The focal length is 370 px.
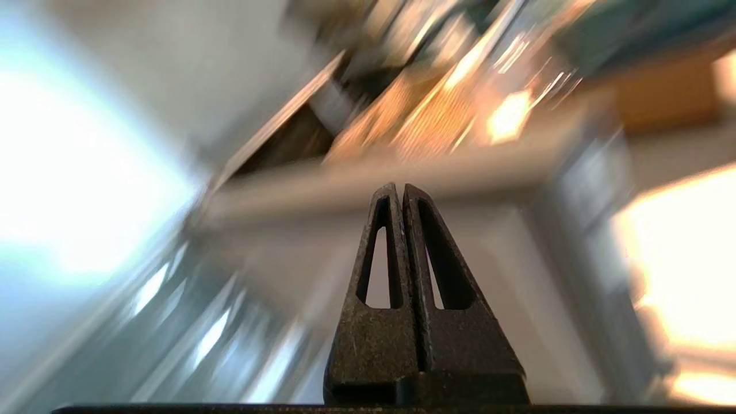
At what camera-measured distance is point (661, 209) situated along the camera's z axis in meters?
0.529

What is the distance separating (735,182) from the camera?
1.630 feet

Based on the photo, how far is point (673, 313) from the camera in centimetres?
42.8

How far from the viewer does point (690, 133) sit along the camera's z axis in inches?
22.80

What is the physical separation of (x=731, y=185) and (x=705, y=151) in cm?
8.1

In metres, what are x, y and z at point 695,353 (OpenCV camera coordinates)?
(0.353, 0.156, 0.392)

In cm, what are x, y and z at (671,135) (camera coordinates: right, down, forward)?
(49.4, -11.7, 59.1)

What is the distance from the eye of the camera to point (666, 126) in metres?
0.583

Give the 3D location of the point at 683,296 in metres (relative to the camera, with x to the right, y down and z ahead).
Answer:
(0.377, 0.105, 0.434)

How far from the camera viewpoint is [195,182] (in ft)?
2.072

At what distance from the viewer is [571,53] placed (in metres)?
0.572

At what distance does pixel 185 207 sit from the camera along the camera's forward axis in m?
0.606

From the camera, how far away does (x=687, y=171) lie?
1.801 feet
